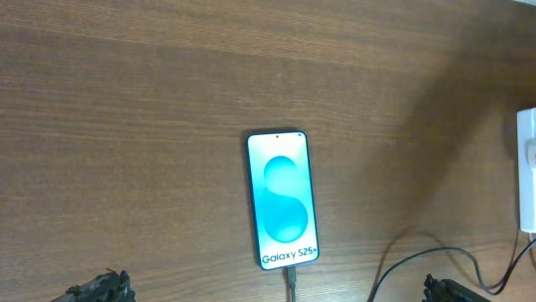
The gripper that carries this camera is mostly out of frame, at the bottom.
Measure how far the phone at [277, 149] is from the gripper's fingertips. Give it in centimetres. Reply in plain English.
The Euclidean distance from the gripper fingertips to the phone is 29 centimeters.
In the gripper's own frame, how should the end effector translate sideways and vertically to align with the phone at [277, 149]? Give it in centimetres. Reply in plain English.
The alignment correction needed for the phone at [277, 149] in the gripper's frame is 1 centimeter to the left and 6 centimeters down.
